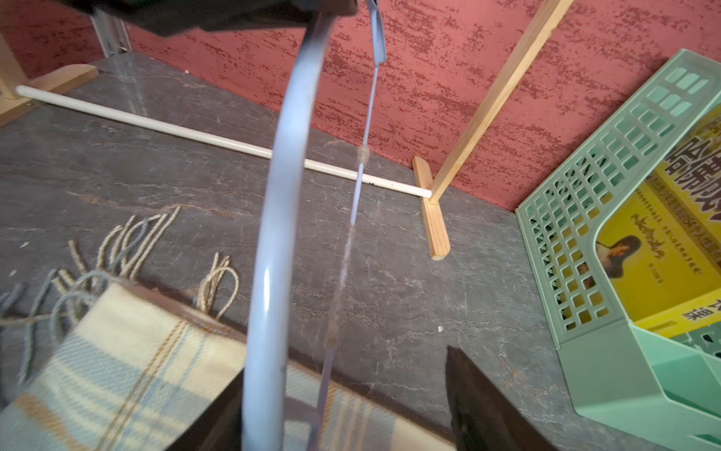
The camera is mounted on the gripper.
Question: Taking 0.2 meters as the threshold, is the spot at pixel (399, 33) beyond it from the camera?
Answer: yes

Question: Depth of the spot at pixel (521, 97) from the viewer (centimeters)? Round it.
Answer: 40 centimeters

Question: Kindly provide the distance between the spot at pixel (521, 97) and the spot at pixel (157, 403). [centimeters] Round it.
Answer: 55 centimeters

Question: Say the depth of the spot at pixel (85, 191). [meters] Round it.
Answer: 0.29 meters

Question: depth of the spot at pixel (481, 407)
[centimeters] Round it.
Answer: 7 centimeters

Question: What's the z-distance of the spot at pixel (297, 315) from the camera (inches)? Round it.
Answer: 10 inches

